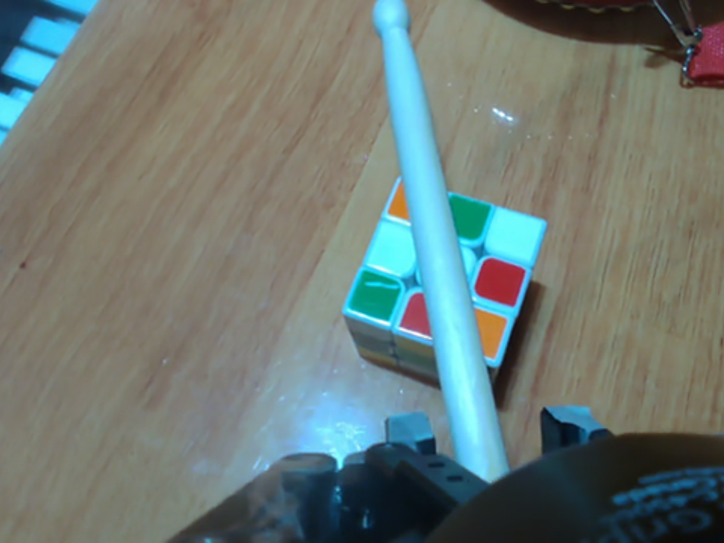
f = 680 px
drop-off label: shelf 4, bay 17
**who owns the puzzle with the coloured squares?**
i can't tell who owns it from the photo.

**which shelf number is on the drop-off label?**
the label says shelf 4.

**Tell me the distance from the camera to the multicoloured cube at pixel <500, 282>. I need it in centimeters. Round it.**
Its depth is about 23 centimetres.

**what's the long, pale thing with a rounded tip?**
it's a drumstick.

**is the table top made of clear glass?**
no, it looks like wood

